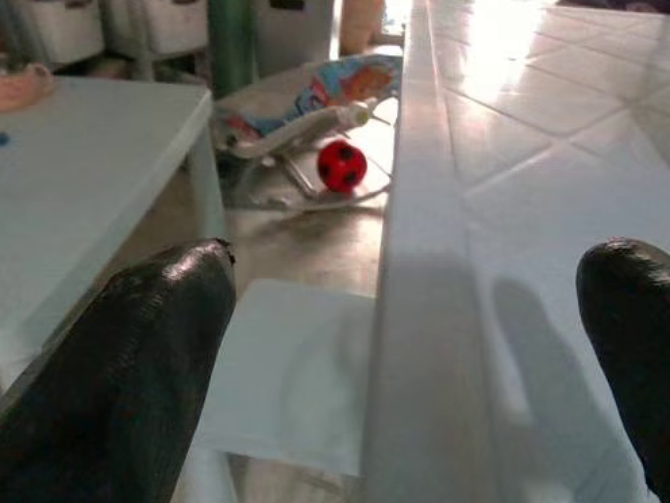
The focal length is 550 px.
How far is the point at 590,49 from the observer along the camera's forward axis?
0.463 m

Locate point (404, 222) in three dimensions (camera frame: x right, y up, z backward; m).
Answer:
(0.027, 0.011, -0.207)

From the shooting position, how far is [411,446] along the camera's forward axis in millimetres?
122

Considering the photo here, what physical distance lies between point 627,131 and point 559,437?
0.752 ft

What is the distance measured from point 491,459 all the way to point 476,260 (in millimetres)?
79

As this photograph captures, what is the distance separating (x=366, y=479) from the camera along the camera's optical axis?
0.379 feet

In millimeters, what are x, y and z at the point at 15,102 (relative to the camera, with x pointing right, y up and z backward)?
(-536, 252, -951)

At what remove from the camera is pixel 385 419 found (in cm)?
12.8

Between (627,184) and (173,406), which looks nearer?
(173,406)

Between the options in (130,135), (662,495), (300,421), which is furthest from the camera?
(130,135)

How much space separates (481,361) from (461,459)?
3.2 centimetres

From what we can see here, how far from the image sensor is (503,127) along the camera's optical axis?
0.938ft

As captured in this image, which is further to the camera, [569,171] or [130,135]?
[130,135]

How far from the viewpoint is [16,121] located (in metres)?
0.921

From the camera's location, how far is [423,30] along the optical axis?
1.631 feet

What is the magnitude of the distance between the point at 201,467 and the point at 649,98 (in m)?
0.631

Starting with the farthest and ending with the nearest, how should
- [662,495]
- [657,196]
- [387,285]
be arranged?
[657,196]
[387,285]
[662,495]

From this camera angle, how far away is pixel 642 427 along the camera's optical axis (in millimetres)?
77

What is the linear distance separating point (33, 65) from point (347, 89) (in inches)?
32.71

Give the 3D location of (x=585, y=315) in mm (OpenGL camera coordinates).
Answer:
(46, -12, -98)

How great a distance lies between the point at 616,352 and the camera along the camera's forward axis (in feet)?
0.280

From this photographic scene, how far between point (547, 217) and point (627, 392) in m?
0.135

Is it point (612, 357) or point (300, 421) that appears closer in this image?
point (612, 357)
